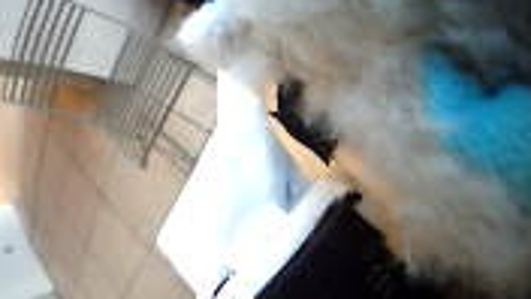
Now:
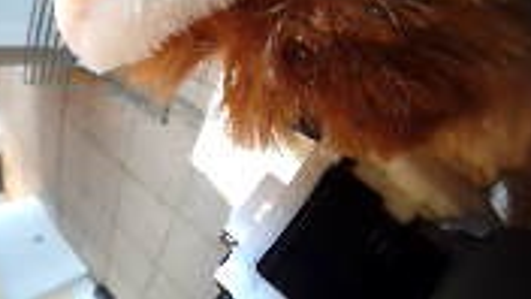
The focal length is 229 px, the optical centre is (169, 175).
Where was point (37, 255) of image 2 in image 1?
[6, 265]
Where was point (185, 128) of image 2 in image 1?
[167, 166]
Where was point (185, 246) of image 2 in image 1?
[155, 283]
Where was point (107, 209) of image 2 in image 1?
[80, 232]
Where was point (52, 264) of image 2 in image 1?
[20, 277]
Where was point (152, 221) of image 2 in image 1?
[124, 253]
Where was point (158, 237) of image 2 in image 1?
[128, 269]
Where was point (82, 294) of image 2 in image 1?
out of view
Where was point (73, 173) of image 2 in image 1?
[51, 189]
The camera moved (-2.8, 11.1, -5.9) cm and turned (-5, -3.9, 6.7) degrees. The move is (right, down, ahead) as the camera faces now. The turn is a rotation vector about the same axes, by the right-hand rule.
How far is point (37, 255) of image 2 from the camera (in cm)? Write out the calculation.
Same point in image 1: (6, 265)
Lens distortion: too large to triangulate
Depth by eye ≈ 316.1 cm
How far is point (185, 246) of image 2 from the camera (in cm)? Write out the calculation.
Same point in image 1: (155, 283)
Lens distortion: too large to triangulate
Depth by eye ≈ 169.2 cm
